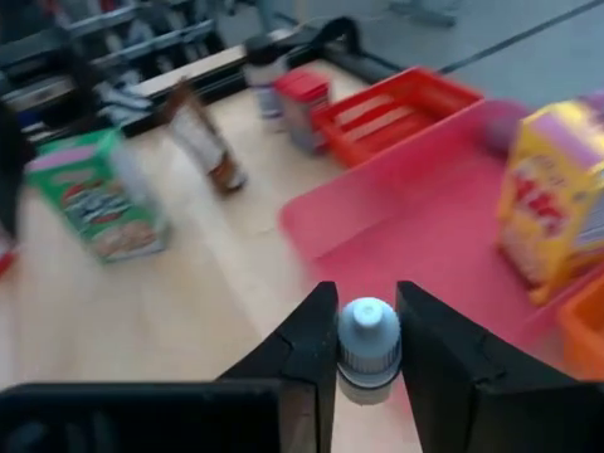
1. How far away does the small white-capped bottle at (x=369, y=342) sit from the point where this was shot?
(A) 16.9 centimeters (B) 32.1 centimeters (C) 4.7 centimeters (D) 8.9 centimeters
D
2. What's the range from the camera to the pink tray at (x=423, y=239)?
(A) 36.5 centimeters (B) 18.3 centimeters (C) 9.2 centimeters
A
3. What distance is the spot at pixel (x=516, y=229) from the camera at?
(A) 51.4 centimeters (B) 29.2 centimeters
B
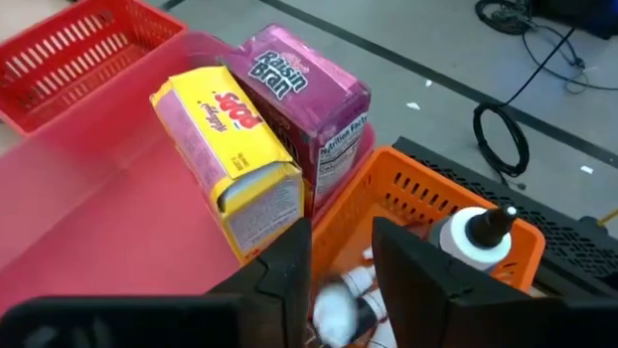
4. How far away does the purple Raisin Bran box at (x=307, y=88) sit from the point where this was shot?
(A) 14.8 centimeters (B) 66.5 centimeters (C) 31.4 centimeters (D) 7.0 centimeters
A
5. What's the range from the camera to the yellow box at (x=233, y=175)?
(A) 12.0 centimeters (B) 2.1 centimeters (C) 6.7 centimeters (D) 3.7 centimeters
A
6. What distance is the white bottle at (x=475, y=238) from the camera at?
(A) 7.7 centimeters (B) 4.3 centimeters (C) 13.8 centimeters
C
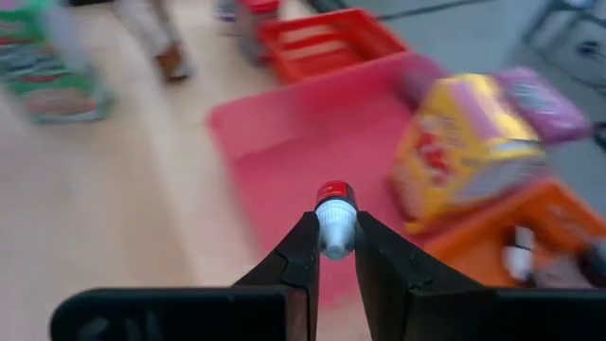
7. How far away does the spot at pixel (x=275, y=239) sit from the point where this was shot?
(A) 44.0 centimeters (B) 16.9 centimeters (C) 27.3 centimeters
C
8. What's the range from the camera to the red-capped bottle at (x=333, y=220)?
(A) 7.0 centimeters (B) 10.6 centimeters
B
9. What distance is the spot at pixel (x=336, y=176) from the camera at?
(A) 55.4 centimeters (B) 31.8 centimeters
B
